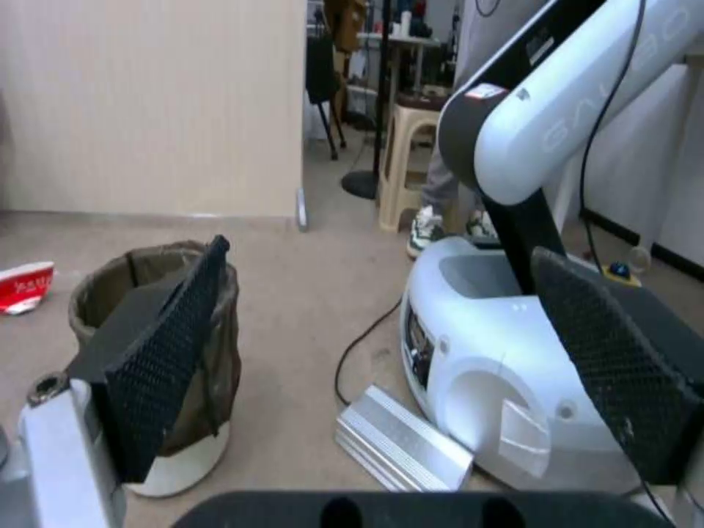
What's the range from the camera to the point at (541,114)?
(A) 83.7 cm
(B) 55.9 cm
(B)
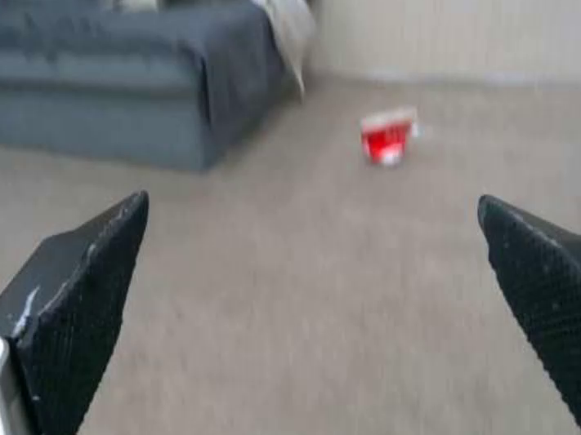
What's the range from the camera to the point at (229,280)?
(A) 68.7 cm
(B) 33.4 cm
(A)
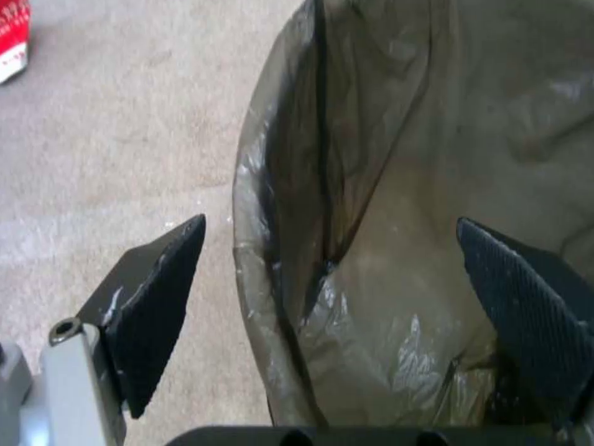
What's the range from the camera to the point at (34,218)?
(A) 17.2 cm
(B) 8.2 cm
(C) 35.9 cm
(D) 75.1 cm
(C)
